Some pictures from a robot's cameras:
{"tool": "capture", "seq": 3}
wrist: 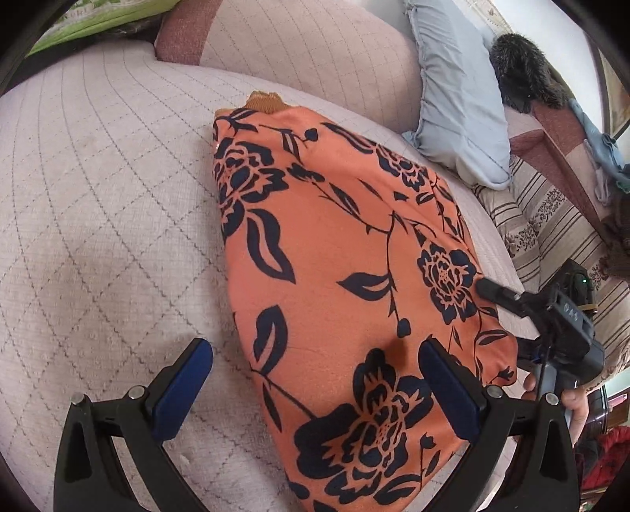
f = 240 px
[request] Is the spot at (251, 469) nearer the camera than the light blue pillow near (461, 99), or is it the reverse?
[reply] Should be the spot at (251, 469).
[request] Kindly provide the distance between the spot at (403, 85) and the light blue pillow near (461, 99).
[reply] Roughly 12 cm in a straight line.
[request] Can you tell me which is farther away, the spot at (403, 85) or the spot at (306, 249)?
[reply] The spot at (403, 85) is farther.
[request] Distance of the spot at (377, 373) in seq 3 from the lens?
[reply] Depth: 9 cm.
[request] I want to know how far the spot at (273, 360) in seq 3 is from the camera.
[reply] That's 8 cm.
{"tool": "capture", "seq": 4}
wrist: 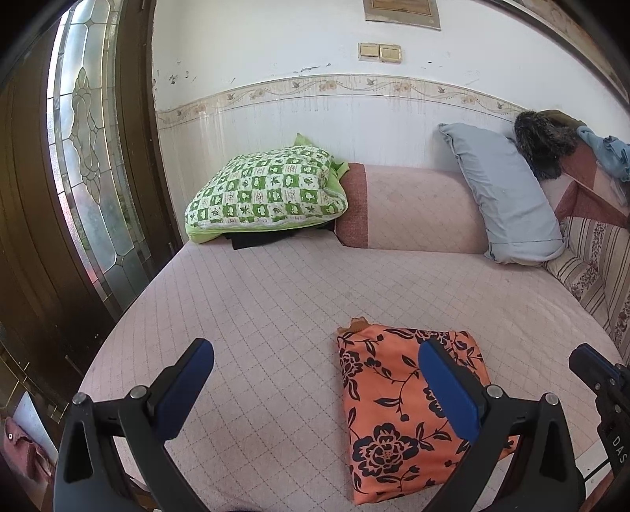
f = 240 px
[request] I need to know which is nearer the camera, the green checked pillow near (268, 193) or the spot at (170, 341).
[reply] The spot at (170, 341) is closer to the camera.
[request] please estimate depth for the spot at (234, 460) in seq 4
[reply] Its depth is about 24 cm.
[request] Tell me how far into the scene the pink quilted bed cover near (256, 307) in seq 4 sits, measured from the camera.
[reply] Estimated at 52 cm.
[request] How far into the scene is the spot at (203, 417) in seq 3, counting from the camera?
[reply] Close to 10 cm.
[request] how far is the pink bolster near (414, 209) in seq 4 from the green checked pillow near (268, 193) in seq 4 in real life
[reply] 45 cm or so.
